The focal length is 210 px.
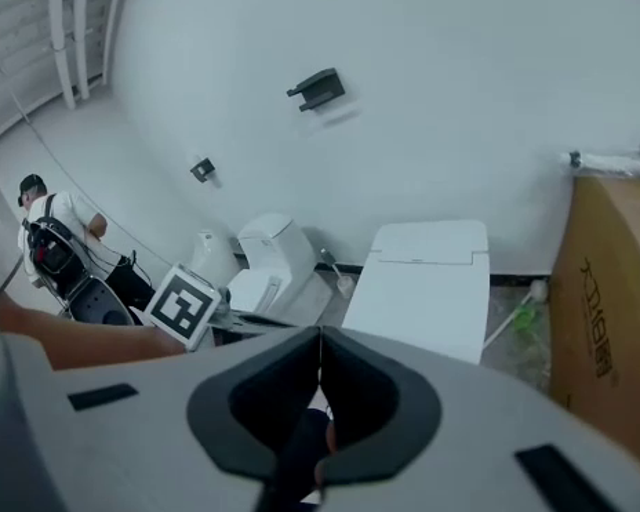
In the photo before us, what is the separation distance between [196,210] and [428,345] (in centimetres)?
244.2

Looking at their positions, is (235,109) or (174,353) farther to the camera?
(235,109)

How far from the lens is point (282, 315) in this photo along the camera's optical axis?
3.590ft

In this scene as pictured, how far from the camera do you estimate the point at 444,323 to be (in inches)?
18.80

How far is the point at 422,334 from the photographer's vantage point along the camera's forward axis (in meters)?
0.49

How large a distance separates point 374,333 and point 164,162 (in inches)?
94.27

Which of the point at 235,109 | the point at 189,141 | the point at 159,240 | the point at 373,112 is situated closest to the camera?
the point at 373,112

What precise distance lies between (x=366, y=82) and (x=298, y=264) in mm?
863

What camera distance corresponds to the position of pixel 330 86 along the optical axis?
56.5 centimetres

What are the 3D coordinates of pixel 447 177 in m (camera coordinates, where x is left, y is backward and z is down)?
(-0.466, -0.648, -0.274)

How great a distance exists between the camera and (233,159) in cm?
115.5

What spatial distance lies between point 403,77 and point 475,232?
1.790 ft

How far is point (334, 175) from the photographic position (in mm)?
897

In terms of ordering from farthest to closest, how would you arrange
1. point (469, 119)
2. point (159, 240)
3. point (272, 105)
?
1. point (159, 240)
2. point (272, 105)
3. point (469, 119)

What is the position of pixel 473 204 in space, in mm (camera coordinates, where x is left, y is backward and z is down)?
(-587, -668, -179)

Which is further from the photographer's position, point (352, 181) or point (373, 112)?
point (352, 181)

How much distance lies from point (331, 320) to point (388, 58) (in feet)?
4.19

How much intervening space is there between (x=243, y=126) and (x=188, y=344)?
1.09 meters

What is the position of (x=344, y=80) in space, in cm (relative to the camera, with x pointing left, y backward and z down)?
(-8.4, -55.8, -59.4)

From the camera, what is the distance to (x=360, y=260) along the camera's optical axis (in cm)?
127.5

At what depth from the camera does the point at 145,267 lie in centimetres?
204.9

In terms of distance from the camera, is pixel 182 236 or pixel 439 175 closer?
pixel 439 175

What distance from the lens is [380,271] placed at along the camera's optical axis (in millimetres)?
691
